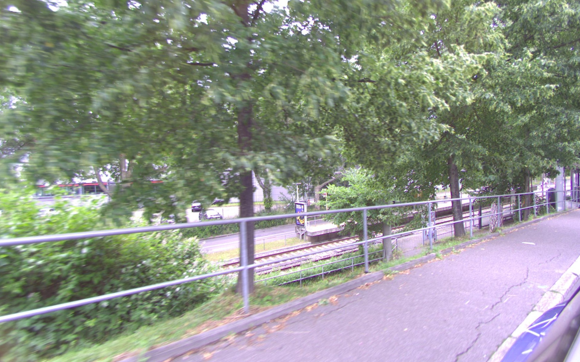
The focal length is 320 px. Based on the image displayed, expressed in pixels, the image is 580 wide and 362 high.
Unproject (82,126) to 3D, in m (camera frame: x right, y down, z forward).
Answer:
(-2.31, -0.59, 3.43)

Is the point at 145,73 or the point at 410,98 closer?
the point at 145,73

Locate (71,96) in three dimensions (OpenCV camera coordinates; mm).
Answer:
(-1792, -664, 2529)

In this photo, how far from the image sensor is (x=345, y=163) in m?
4.84

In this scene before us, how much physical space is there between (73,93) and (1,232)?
3.46 meters

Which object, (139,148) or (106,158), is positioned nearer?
(106,158)

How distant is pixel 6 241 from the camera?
4354mm

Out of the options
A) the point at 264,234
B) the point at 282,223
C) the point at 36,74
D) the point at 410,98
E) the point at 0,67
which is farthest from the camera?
the point at 282,223

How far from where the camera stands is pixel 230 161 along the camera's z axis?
2950mm

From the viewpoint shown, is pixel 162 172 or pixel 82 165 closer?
pixel 82 165

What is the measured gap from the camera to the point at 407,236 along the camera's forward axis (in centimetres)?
2926

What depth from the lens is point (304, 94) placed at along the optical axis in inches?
99.8

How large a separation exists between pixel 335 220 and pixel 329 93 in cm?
1818

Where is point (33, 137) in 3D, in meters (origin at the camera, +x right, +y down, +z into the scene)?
(-2.63, -0.43, 3.16)

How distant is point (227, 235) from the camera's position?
104 ft

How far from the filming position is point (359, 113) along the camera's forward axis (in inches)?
203

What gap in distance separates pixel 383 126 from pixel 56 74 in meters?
3.85

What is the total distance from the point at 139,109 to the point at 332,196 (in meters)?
16.9

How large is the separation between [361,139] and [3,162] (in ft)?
13.0

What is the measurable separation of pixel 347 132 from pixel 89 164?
4.19 meters

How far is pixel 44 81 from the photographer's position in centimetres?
277

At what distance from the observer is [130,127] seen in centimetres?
299

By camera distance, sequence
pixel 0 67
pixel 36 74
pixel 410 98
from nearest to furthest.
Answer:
1. pixel 36 74
2. pixel 0 67
3. pixel 410 98
